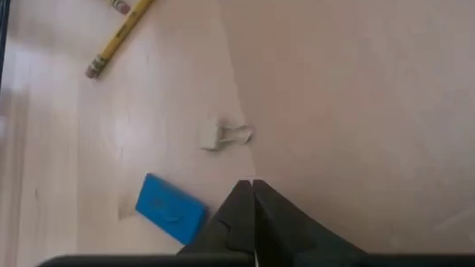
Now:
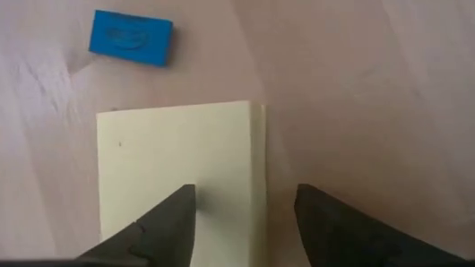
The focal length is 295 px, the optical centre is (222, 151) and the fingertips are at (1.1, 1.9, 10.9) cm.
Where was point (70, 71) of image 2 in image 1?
[119, 216]
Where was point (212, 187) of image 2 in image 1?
out of view
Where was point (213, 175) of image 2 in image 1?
out of view
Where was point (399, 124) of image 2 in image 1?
out of view
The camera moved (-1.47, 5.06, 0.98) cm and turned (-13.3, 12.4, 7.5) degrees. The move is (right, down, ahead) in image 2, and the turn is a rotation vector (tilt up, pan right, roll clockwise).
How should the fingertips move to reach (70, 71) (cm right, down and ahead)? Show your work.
Same point in image 1: (119, 216)
Lens distortion: small
Corrected for the turn = (119, 216) rotated by (13.3, -12.4, -7.5) degrees = (51, 168)
Parallax in y = 168 − 71 = 97 px
Pixels from centre = 168 − 151 = 17 px
Depth = (focal length × move down − pixels from centre × move ahead) ÷ parallax = (295 × 5.06 − 17 × 0.98) ÷ 97 = (1492.7 − 16.66) ÷ 97 = 1476.04 ÷ 97 = 15.2 cm
Right of the camera = (x − centre x) × depth ÷ focal length = (70 − 222) × 15.2 ÷ 295 = -7.8 cm
Down from the camera = (y − centre y) × depth ÷ focal length = (71 − 151) × 15.2 ÷ 295 = -4.1 cm
From the fingertips = (right, down, depth) − fingertips = (-7.8, -4.1, 15.2) − (1.1, 1.9, 10.9) = (-8.9, -6.0, 4.3) cm
Between the fingers? no
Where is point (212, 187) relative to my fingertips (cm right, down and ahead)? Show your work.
Same point in image 1: out of view, so can't triangulate
Depth by eye ≈ 10.6 cm
Right of the camera = (x − centre x) × depth ÷ focal length = (212 − 222) × 10.6 ÷ 295 = -0.4 cm
Down from the camera = (y − centre y) × depth ÷ focal length = (187 − 151) × 10.6 ÷ 295 = 1.3 cm
From the fingertips = (right, down, depth) − fingertips = (-0.4, 1.3, 10.6) − (1.1, 1.9, 10.9) = (-1.5, -0.6, -0.3) cm
Between the fingers? yes
